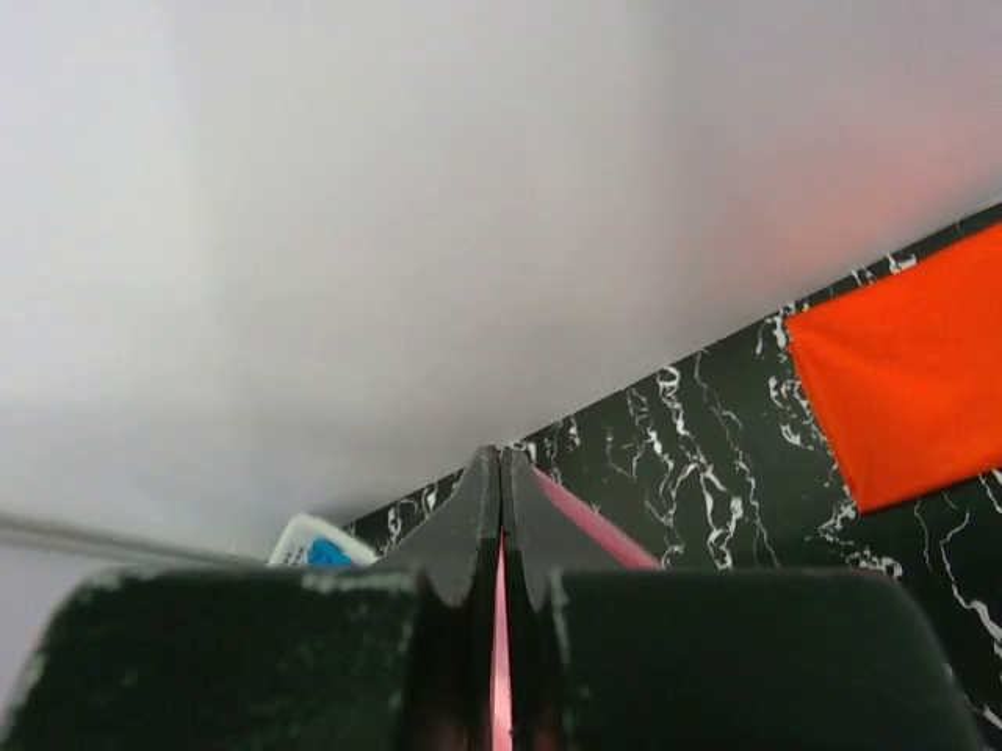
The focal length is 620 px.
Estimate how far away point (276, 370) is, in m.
0.619
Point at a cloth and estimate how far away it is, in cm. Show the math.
Location: (899, 359)
Endpoints: (891, 277), (971, 476)
Size in pixels = √((971 - 891)² + (476 - 277)²) = 214 px
Physical size ≈ 19.5 cm
Distance = focal length · physical size / size in pixels = 620 · 19.5 / 214 = 56.5 cm
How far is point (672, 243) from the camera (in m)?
0.555
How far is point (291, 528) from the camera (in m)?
0.875
